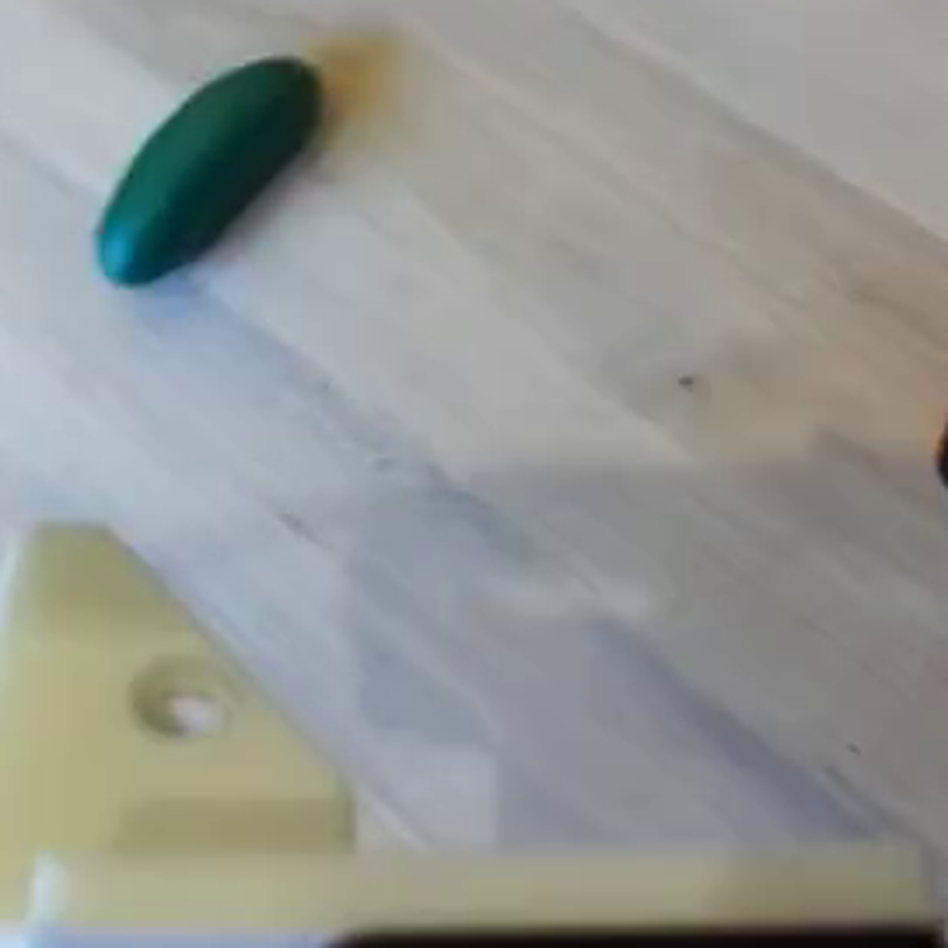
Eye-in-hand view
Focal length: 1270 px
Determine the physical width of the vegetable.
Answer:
I'd put it at 3.9cm.
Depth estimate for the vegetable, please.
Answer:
About 40.4cm.
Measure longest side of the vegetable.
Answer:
Somewhere around 9.3cm.
